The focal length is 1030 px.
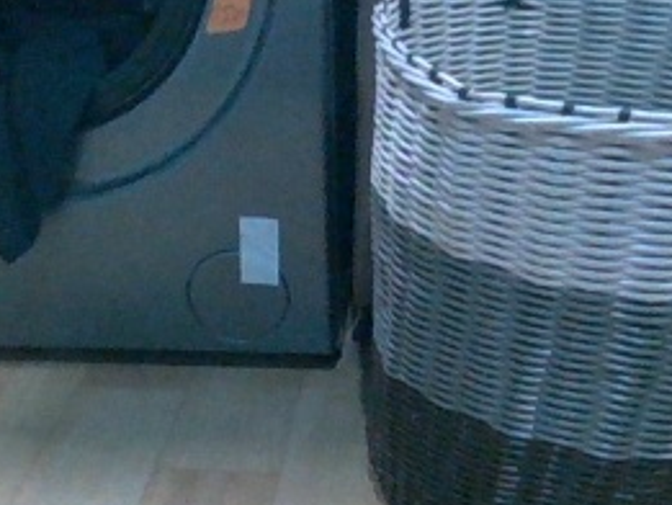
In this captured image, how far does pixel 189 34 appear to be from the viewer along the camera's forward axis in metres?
0.99

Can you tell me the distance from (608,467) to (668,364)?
10.1cm

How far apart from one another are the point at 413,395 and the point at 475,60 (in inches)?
12.21

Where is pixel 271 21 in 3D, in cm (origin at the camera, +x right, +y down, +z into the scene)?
(-6.0, -21.1, 97.8)

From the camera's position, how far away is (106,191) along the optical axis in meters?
1.06

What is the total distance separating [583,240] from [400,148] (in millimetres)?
155

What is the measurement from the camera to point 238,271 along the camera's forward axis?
110.5 centimetres

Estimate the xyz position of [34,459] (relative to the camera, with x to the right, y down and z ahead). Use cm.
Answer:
(-30.8, 21.2, 102.3)

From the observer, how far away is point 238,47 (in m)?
0.99

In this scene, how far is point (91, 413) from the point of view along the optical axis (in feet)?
3.62

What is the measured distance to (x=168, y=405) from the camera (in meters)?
1.12

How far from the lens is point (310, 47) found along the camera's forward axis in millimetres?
992

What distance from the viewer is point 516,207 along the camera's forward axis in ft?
2.35

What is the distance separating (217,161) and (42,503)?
38.1 cm

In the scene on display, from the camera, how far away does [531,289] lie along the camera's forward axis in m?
0.73

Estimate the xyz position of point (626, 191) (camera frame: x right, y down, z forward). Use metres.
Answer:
(0.188, -0.038, 0.678)
